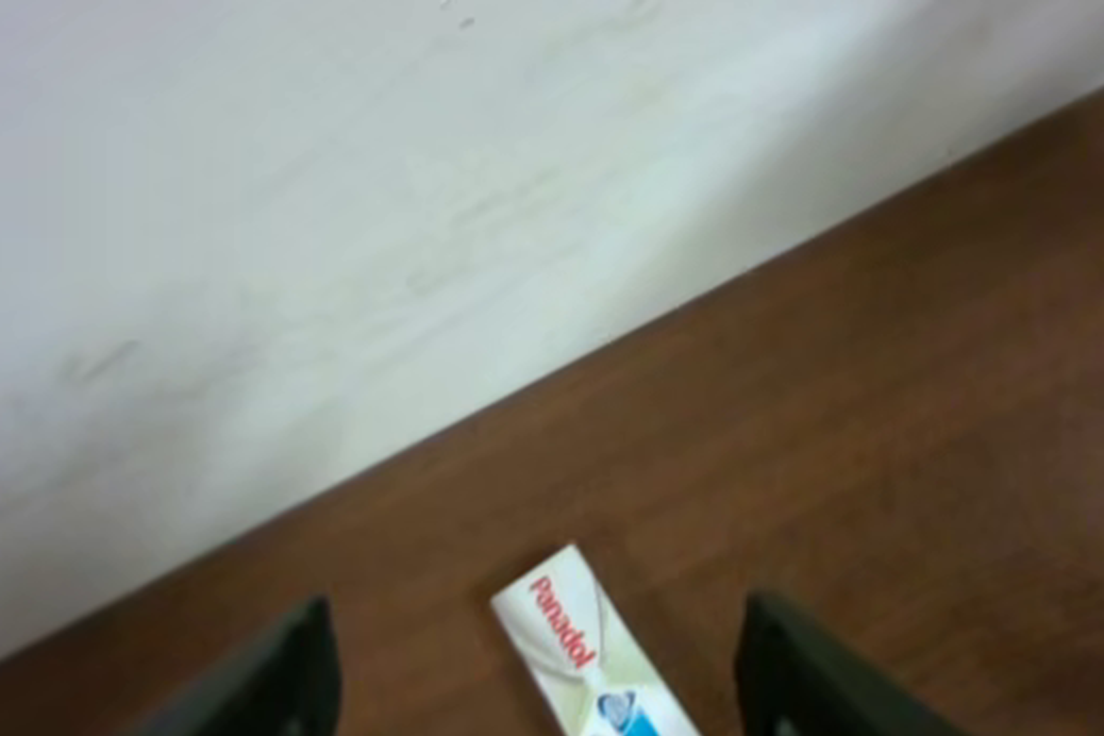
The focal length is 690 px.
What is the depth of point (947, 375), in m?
0.371
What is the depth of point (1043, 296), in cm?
37.6
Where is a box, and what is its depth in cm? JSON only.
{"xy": [615, 705], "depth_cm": 31.2}
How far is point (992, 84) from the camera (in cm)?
40.1
